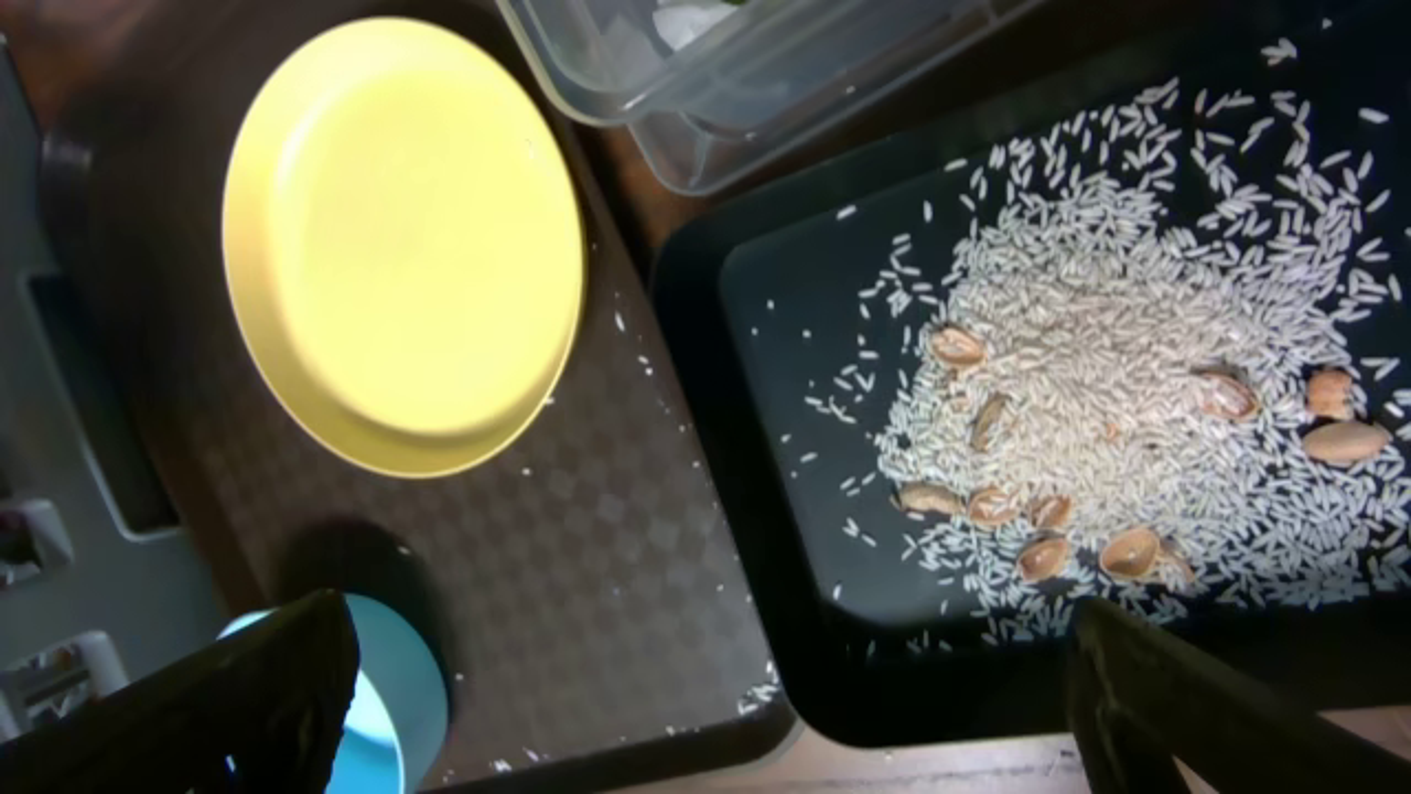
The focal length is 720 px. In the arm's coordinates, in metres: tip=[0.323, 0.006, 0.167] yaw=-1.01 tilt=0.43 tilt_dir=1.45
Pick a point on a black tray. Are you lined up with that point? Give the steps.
Black tray: pixel (878, 693)
Going straight down, the gripper lands at: (865, 417)
Gap right in the image ~ 0.010 m
Gap up in the image ~ -0.103 m
Image right, in the arm's axes = (cos(yaw), sin(yaw)) = (cos(-1.01), sin(-1.01)) = (0.532, -0.847)
Image up, in the arm's axes = (-sin(yaw), cos(yaw)) = (0.847, 0.532)
Move = gap right * image right + gap up * image up = 0.010 * (0.532, -0.847) + (-0.103) * (0.847, 0.532) = (-0.082, -0.063) m
Target = tip + move = (0.323, 0.006) + (-0.082, -0.063) = (0.241, -0.057) m
Distance to move = sqrt((-0.082)**2 + (-0.063)**2) = 0.103 m
Lined up (within 0.02 m)? 0.103 >= 0.02, so no
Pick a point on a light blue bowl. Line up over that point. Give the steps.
Light blue bowl: pixel (393, 724)
Going straight down, the gripper lands at: (865, 417)
Gap right in the image ~ -0.185 m
Gap up in the image ~ -0.139 m
Image right, in the arm's axes = (cos(yaw), sin(yaw)) = (cos(-1.01), sin(-1.01)) = (0.532, -0.847)
Image up, in the arm's axes = (-sin(yaw), cos(yaw)) = (0.847, 0.532)
Move = gap right * image right + gap up * image up = -0.185 * (0.532, -0.847) + (-0.139) * (0.847, 0.532) = (-0.216, 0.083) m
Target = tip + move = (0.323, 0.006) + (-0.216, 0.083) = (0.107, 0.089) m
Distance to move = sqrt((-0.216)**2 + 0.083**2) = 0.231 m
Lined up before moving (within 0.02 m)? 0.231 >= 0.02, so no
